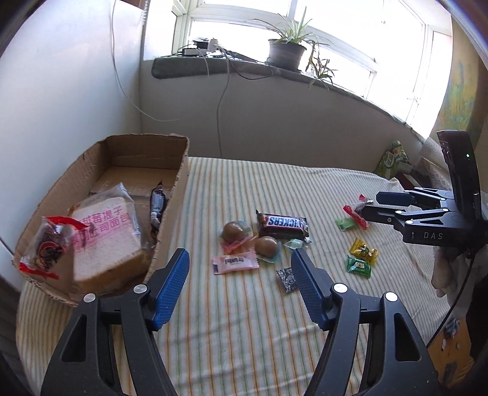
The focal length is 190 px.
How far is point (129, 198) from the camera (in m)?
0.19
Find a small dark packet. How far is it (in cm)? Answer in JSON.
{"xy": [277, 226], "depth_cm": 22.3}
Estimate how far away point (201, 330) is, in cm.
13.6
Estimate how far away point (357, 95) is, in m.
0.58
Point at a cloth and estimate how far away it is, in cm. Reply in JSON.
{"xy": [236, 334], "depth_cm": 13.9}
